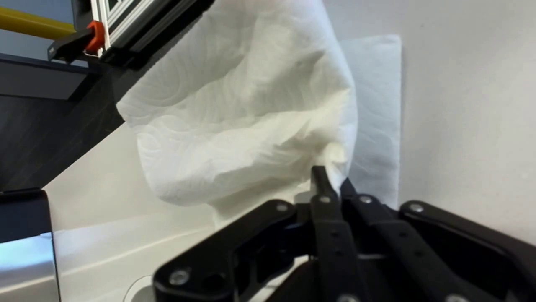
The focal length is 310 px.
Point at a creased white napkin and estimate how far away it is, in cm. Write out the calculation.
Location: (239, 110)
Edge pixels: (118, 110), (399, 110)
Size in pixels = 399 - 118 = 281 px
Real size: about 18.3 cm
Distance = focal length * real size / size in pixels = 310 * 18.3 / 281 = 20.2 cm
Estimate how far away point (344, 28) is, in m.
0.179
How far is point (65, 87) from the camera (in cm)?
286.2
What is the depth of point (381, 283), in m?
0.085
